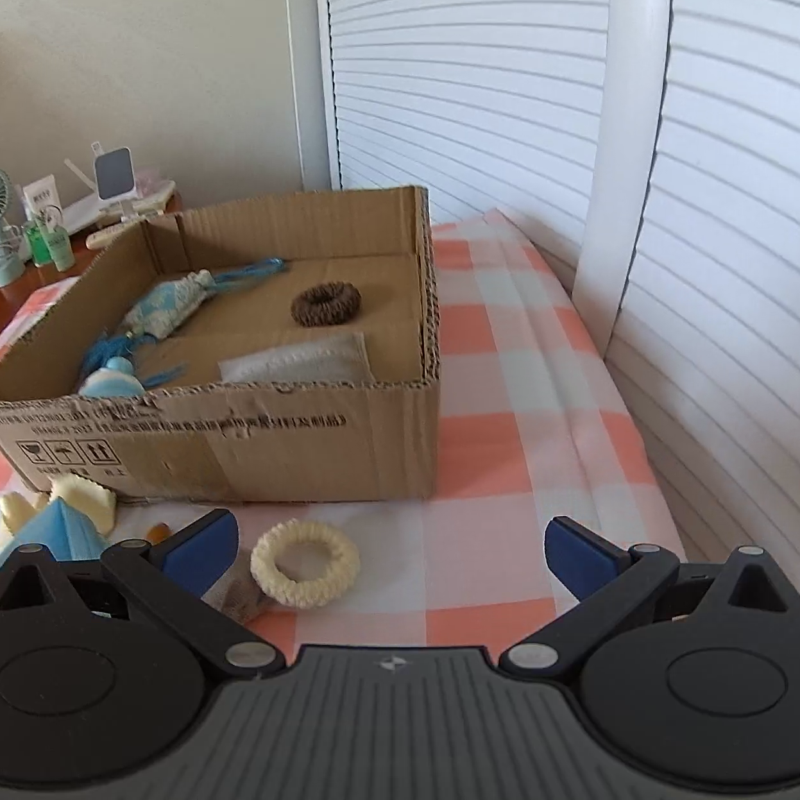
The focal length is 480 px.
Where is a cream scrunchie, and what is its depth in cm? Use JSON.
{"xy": [311, 593], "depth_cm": 18.4}
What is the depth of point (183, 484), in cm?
22.1
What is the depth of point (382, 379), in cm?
27.0
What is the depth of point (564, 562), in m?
0.115
